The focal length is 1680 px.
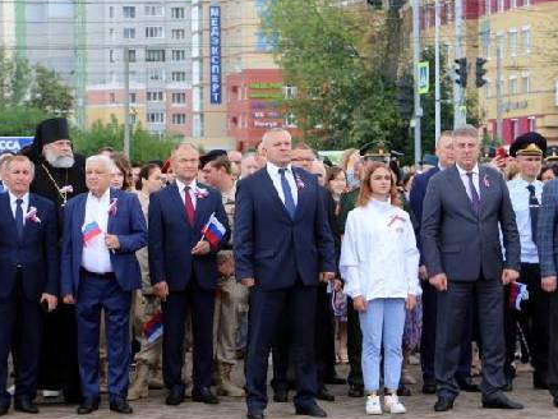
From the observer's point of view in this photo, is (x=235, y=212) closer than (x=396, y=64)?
Yes

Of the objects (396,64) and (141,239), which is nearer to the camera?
(141,239)

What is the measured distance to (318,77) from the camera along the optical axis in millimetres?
64084

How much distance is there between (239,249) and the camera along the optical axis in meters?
12.9

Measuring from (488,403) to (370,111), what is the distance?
147 ft

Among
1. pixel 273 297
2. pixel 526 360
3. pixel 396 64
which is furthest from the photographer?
pixel 396 64

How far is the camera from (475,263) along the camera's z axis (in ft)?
42.6

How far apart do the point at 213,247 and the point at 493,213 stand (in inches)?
87.2

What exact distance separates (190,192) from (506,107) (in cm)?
6674

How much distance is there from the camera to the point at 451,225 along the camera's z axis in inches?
515

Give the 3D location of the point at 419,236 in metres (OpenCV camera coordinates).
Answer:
(1.13, 0.22, 13.49)

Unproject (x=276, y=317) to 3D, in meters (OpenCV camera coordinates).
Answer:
(-0.02, 0.83, 12.90)

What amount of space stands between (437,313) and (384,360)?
840mm

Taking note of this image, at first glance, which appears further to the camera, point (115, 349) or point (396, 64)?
point (396, 64)

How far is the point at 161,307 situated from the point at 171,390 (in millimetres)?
734

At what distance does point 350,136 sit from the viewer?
58579mm

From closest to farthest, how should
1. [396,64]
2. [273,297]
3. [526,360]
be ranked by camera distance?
[273,297] < [526,360] < [396,64]

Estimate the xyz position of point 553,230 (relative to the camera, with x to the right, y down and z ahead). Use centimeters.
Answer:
(217, 17, 1326)

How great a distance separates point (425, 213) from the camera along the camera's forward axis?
43.3ft

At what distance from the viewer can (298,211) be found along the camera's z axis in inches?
506

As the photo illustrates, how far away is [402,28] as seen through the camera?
6066 cm

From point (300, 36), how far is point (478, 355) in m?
61.5

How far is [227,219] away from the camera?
13.8 m
